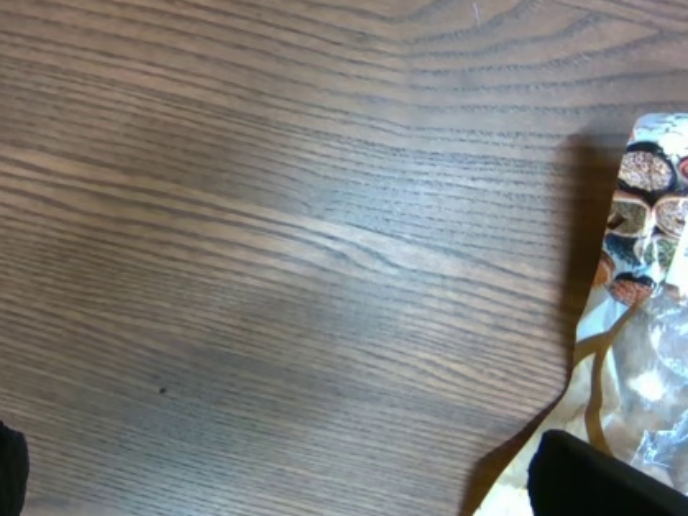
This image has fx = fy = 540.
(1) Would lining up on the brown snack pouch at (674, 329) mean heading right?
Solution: yes
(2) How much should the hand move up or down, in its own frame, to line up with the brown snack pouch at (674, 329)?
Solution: 5.1 centimeters down
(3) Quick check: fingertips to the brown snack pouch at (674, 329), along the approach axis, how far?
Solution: 11.9 centimeters
